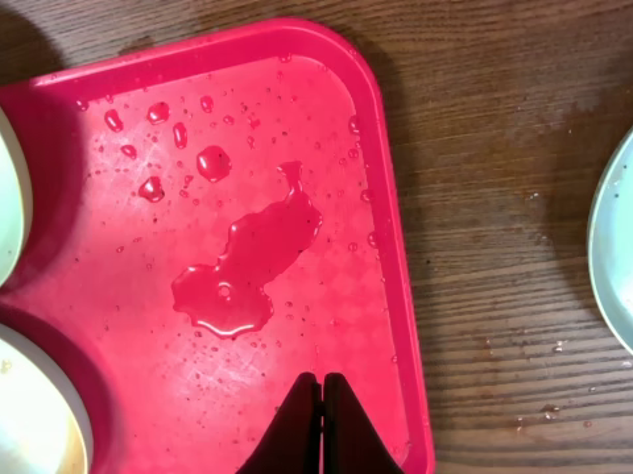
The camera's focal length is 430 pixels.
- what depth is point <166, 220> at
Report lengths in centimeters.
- Maybe 24.9 centimeters.
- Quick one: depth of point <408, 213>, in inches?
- Approximately 9.1 inches.
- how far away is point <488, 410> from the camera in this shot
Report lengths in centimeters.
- It's roughly 26.0 centimeters from the lens.
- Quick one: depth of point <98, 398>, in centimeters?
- Around 29.2 centimeters.
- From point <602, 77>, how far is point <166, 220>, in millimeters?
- Roughly 239 millimeters in a straight line.
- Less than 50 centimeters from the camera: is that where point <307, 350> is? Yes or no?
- Yes
